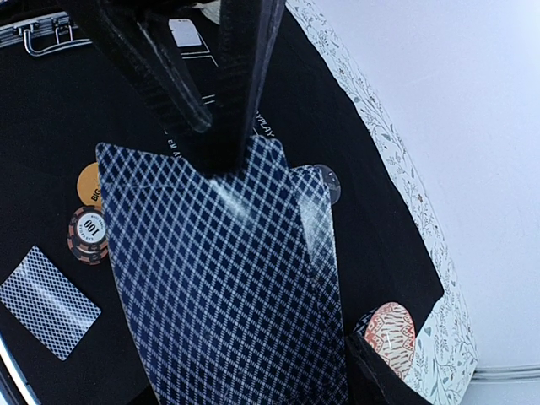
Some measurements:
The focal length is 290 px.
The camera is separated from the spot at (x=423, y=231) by 20.6 inches.
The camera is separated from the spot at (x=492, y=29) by 13.9 inches.
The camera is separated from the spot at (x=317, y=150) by 16.3 inches.
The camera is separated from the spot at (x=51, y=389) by 6.2 inches.
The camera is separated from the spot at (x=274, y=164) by 3.6 inches.
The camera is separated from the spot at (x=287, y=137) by 15.4 inches.
